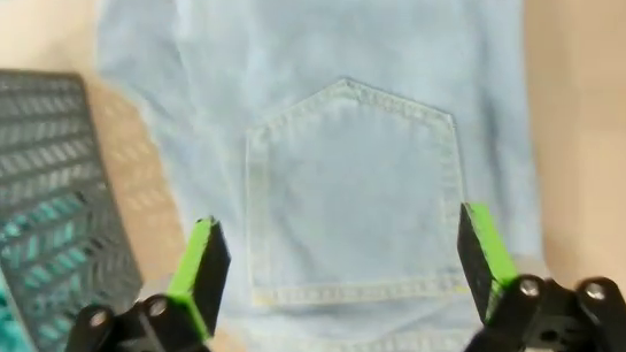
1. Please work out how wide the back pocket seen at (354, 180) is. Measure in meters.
Looks like 0.121 meters.
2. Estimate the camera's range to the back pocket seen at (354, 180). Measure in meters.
Maybe 0.226 meters.
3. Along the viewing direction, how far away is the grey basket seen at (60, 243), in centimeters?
The depth is 21.7 centimeters.
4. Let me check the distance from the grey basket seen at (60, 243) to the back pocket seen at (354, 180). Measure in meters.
My estimate is 0.201 meters.
